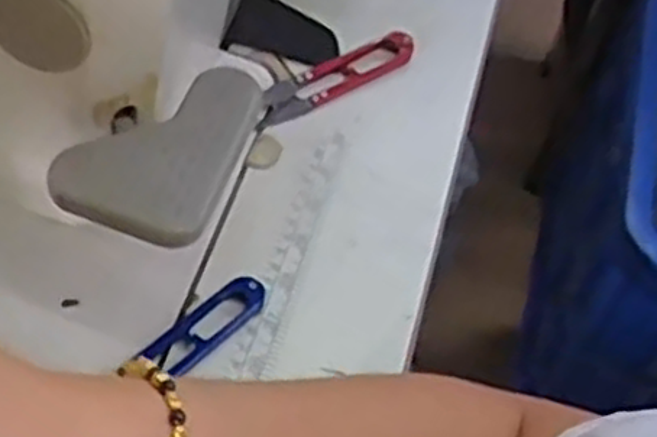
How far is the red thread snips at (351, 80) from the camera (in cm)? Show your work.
Opposite edges: (265, 109), (414, 43)
Real size: about 9.7 cm
Size in pixels = sqrt((414 - 265)^2 + (109 - 43)^2) = 163 px
Focal length: about 970 px
Depth = focal length * real size / size in pixels = 970 * 9.7 / 163 = 57.7 cm
